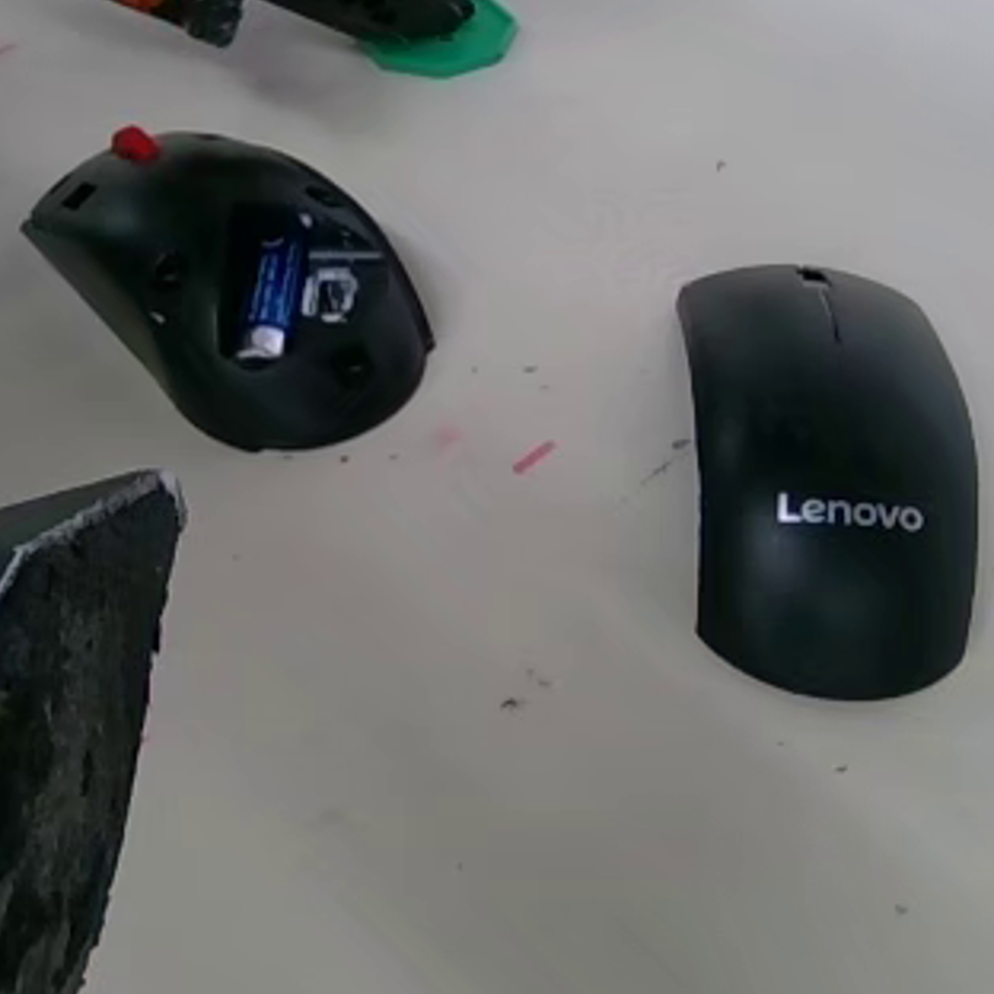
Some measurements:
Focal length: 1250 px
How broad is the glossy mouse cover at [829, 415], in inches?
About 2.1 inches.
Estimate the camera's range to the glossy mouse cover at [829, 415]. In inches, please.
About 9.4 inches.
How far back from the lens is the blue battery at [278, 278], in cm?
About 26.1 centimeters.
